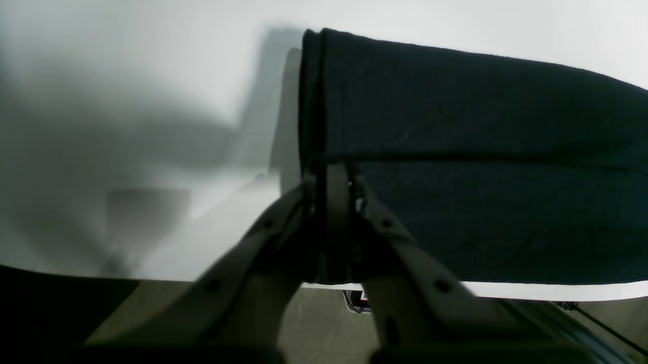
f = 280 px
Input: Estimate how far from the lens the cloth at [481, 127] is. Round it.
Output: 19 centimeters
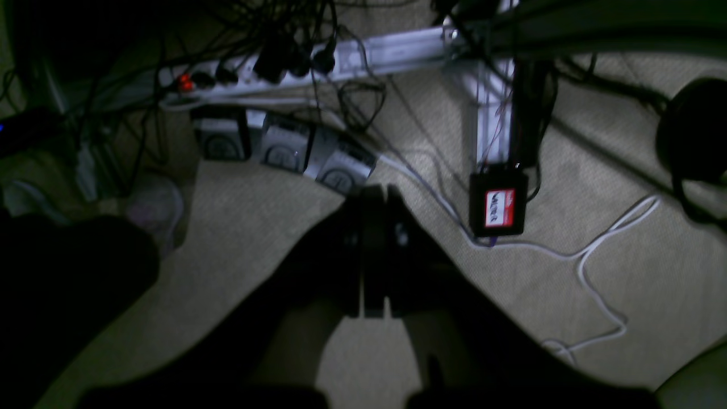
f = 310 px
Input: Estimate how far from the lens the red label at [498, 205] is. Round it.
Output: 60 centimeters
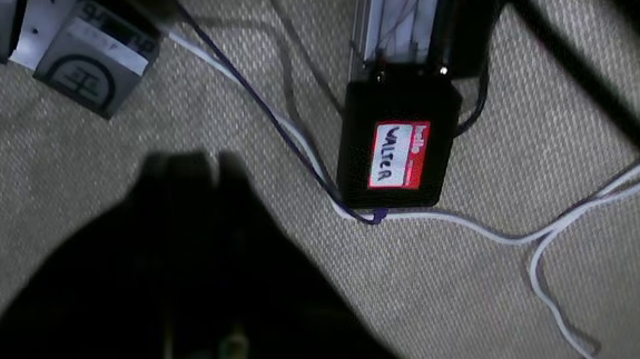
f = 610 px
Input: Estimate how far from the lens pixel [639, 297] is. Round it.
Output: 92 centimeters
